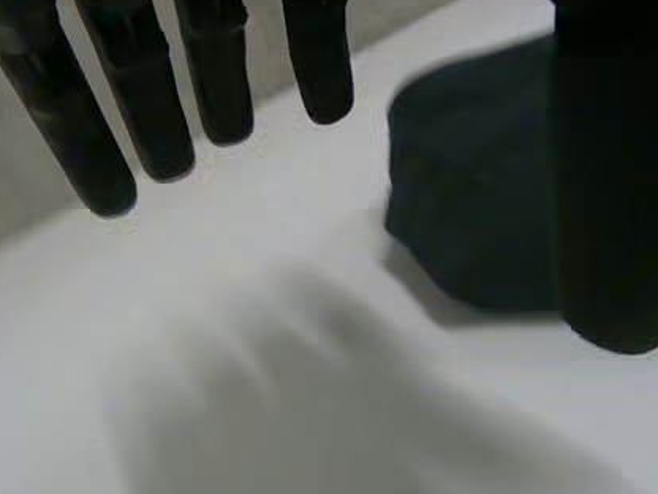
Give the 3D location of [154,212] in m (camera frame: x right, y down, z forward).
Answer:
(-0.119, -0.023, 0.422)

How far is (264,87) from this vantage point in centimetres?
60.7

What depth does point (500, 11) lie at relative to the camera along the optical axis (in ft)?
1.829

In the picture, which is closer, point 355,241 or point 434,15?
point 355,241

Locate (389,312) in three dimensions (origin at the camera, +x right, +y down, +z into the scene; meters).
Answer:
(0.021, 0.023, 0.216)

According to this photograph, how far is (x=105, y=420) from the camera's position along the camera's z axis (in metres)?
0.223

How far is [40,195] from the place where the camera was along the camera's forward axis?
0.534 meters

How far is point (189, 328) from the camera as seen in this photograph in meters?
0.261

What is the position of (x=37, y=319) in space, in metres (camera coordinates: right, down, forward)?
(-0.163, 0.040, 0.341)

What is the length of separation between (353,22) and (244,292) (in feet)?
1.439

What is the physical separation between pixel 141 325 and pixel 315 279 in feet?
0.284

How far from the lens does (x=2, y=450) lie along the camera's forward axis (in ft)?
0.759

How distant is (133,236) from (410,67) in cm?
25.5

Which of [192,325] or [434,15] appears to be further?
[434,15]

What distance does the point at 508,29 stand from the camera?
49.1cm

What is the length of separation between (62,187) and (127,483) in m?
0.412

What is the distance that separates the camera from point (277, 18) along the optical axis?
23.36 inches

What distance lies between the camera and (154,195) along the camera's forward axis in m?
0.456

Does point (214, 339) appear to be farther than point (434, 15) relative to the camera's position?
No

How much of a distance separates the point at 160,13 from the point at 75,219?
0.633 feet

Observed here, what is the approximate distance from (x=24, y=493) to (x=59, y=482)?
1.4 centimetres
